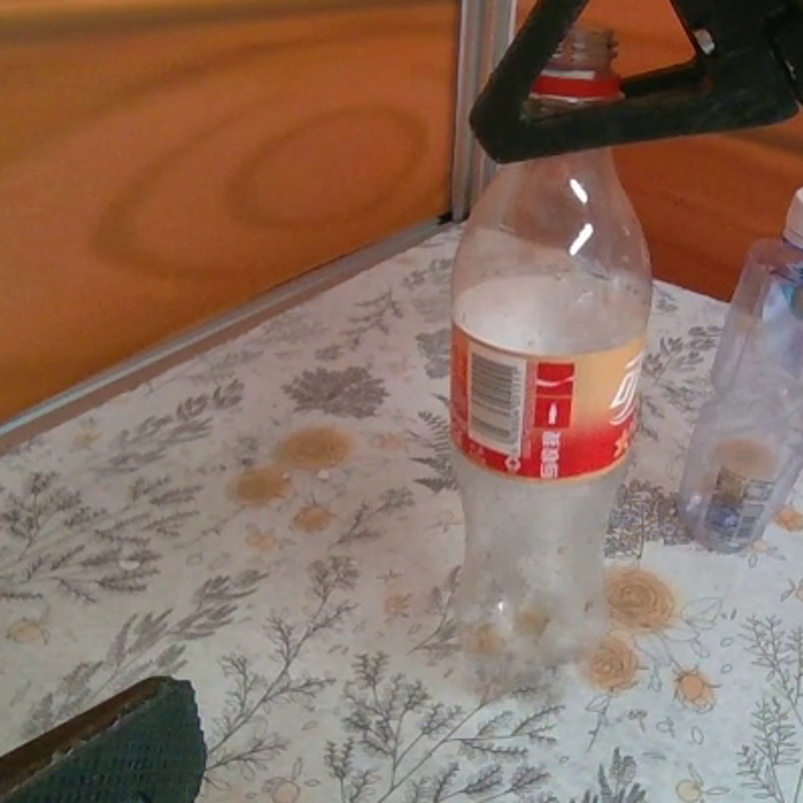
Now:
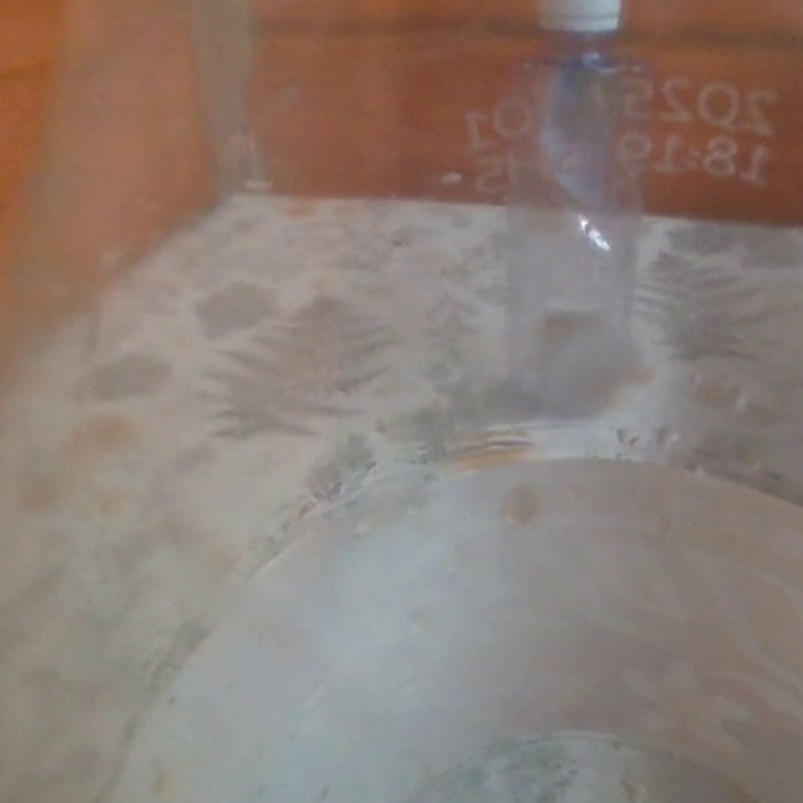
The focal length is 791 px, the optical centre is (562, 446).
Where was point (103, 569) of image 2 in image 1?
[304, 590]
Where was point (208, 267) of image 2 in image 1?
[441, 310]
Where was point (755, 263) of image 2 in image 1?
out of view
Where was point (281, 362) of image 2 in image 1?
hidden
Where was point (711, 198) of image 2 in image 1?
out of view
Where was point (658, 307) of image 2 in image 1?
out of view
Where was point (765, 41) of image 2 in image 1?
out of view
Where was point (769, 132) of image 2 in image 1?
out of view
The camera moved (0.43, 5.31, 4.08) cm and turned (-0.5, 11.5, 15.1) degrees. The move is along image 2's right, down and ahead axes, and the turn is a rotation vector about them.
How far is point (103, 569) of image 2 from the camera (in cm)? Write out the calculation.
Same point in image 1: (304, 590)
Lens distortion: small
Corrected for the turn = (304, 590) rotated by (0.5, -11.5, -15.1) degrees = (168, 684)
Shift in y = 684 - 569 = 115 px
Pixels from centre = 684 - 446 = 238 px
Depth = (focal length × move down - pixels from centre × move ahead) / shift = (791 × 5.31 - 238 × 4.08) / 115 = (4200.21 - 971.04) / 115 = 3229.17 / 115 = 28.1 cm
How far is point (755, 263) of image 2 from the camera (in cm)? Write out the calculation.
Same point in image 1: out of view, so can't triangulate
Depth by eye ≈ 53.9 cm
